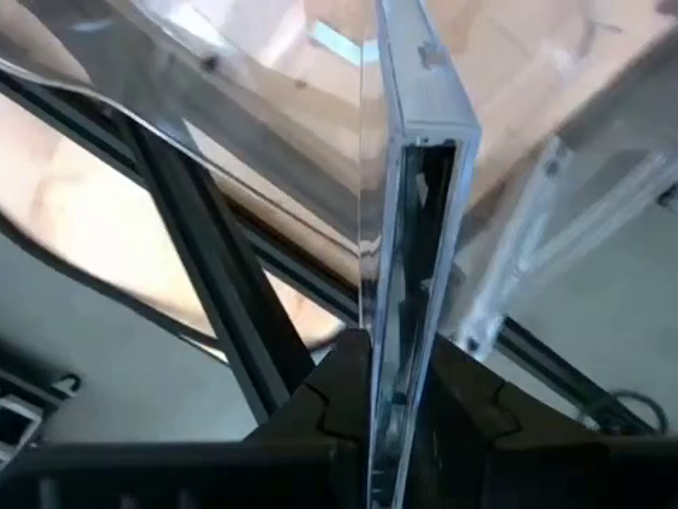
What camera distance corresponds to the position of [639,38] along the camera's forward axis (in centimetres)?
25.7

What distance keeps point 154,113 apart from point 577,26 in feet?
0.786

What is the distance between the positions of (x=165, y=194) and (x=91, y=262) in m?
0.178

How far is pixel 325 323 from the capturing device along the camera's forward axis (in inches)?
14.54

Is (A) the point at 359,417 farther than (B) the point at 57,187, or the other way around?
(B) the point at 57,187

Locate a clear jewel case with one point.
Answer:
(415,212)

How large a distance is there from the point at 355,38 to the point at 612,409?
0.365 m

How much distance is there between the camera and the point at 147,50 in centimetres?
26.5

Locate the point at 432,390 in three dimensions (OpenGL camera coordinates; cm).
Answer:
(1.7, -2.5, -8.2)

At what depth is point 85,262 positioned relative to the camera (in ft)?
1.201

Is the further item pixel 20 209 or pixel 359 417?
pixel 20 209

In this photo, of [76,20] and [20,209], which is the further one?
[20,209]

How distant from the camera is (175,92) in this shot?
10.51 inches

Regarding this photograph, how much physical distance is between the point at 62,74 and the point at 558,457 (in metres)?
0.297

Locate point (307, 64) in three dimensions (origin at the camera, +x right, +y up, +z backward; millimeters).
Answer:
(-19, 113, -272)

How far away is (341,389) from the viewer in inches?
2.86

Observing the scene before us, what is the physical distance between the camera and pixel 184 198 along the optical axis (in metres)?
0.227

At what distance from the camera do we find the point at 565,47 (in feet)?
0.853
